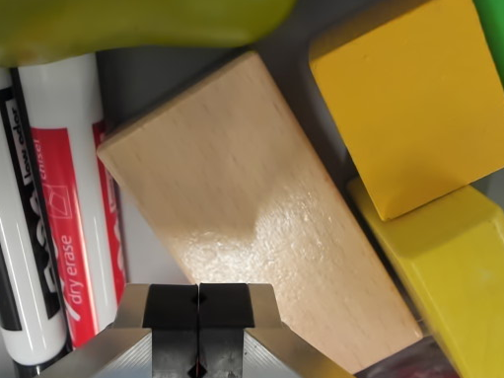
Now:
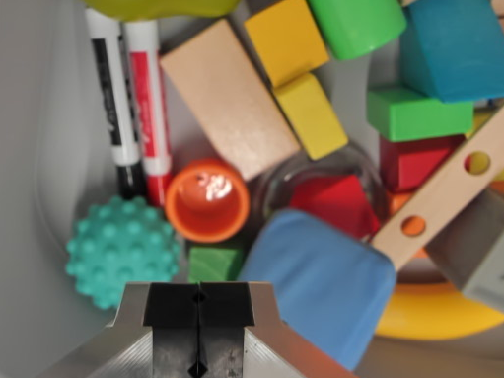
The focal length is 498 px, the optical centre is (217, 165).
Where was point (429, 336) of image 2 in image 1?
out of view
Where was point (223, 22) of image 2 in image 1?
[251, 59]
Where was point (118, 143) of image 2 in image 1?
[15, 326]
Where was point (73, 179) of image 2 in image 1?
out of view
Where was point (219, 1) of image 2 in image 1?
[245, 7]
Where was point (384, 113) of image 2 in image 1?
out of view
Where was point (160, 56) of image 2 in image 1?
[100, 138]
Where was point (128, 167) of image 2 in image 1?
[39, 365]
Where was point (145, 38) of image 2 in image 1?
[64, 98]
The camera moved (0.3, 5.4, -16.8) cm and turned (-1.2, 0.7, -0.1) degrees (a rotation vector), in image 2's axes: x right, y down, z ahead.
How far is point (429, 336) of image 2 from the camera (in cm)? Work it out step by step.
Same point in image 1: out of view, so can't triangulate
Estimated depth ≈ 32.8 cm
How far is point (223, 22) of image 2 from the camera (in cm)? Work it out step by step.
Same point in image 1: (251, 59)
Lens distortion: small
Corrected for the turn = (251, 59) rotated by (1.2, -0.7, 0.1) degrees = (245, 48)
Shift in y = 48 - 22 = 26 px
Pixels from centre = 48 - 165 = -117 px
Depth = (focal length × move down - pixels from centre × move ahead) / shift = (498 × 5.4 - (-117) × (-16.8)) / 26 = (2689.2 - 1965.6) / 26 = 723.6 / 26 = 27.8 cm
